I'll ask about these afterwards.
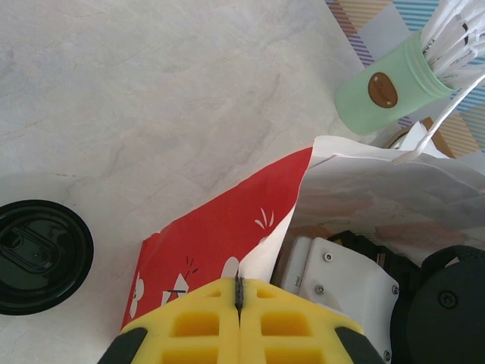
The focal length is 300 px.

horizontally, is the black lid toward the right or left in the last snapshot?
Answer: left
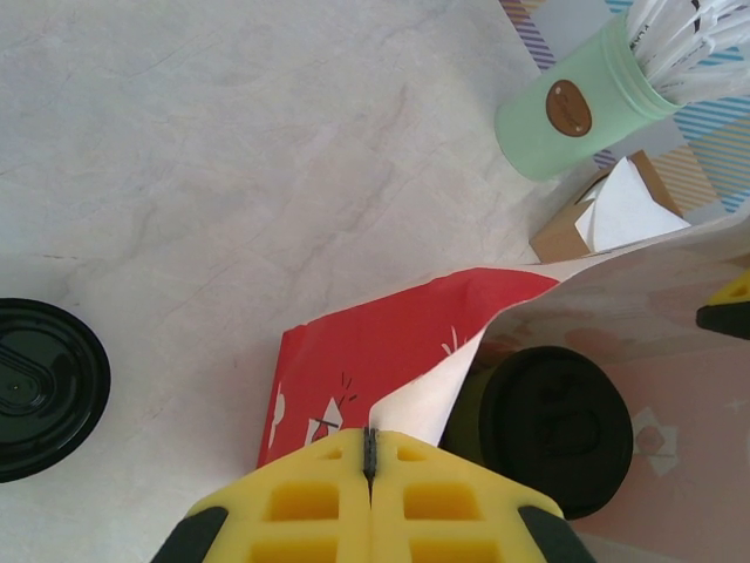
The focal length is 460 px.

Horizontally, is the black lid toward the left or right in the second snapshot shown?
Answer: left
